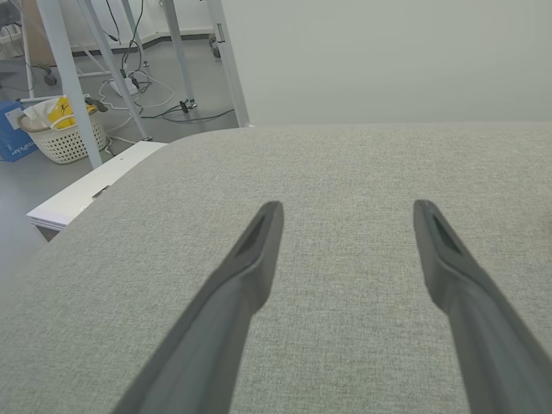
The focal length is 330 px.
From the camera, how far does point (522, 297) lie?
0.183m

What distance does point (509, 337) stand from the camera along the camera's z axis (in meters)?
0.057

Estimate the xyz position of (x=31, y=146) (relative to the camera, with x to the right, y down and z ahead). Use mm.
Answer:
(-1035, -263, 1546)

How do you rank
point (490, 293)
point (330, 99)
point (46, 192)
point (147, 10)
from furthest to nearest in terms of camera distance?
point (147, 10)
point (46, 192)
point (330, 99)
point (490, 293)

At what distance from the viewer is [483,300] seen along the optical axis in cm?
6.4

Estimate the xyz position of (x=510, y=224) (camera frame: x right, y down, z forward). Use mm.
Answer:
(181, 15, 225)

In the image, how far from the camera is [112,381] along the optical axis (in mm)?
217

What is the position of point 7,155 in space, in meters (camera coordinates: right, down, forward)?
(-1.092, -0.214, 1.497)

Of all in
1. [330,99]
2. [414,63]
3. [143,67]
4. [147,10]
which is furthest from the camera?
[147,10]

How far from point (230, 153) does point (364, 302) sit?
0.881ft

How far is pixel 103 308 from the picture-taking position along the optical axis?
26.3 centimetres

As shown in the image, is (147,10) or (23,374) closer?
(23,374)

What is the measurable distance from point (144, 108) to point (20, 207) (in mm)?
761

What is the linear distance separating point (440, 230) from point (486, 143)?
31.1cm

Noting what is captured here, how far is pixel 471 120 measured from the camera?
1.926 feet

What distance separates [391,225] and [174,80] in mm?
2089

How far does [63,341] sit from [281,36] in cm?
57.4

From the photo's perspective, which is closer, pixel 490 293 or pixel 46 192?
pixel 490 293

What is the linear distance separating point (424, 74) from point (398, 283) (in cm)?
50.2

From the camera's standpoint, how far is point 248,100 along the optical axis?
0.731m

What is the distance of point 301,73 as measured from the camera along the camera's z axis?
647 millimetres

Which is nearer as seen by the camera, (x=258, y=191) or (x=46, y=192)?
(x=258, y=191)

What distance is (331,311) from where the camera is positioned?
21.2 centimetres
